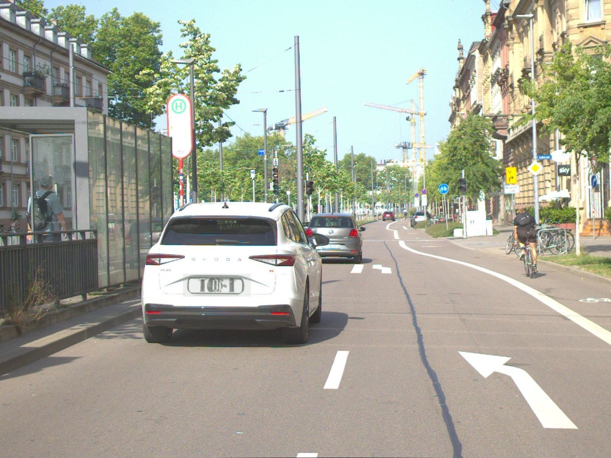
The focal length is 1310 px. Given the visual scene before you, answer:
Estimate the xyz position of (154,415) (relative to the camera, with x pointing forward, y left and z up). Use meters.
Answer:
(9.80, 1.13, -1.38)

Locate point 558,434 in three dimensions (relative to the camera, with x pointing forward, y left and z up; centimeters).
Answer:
(892, -173, -140)

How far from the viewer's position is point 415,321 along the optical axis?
58.6 ft

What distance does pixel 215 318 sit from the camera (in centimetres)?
1318

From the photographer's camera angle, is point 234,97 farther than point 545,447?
Yes

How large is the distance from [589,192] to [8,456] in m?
57.3

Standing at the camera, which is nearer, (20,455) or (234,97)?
(20,455)

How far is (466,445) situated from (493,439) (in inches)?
13.8

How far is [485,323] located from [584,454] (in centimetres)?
970

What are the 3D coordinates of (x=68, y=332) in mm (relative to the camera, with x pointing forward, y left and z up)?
(14846, 2676, -1164)

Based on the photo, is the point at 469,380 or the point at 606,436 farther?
the point at 469,380

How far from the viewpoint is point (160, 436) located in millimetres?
8825

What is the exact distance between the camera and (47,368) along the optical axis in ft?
41.3

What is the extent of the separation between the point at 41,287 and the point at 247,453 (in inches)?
287

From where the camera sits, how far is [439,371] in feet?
40.7

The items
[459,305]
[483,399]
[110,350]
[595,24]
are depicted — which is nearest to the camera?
[483,399]

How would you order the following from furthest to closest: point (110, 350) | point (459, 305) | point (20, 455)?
point (459, 305) > point (110, 350) > point (20, 455)

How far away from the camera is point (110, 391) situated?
10977 mm

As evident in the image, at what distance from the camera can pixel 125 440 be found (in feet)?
28.7

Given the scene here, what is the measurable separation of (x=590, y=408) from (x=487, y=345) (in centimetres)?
469

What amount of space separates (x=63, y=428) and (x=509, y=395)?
3.77 m

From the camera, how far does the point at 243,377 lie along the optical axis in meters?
11.9

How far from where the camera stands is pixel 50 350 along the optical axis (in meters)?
13.2
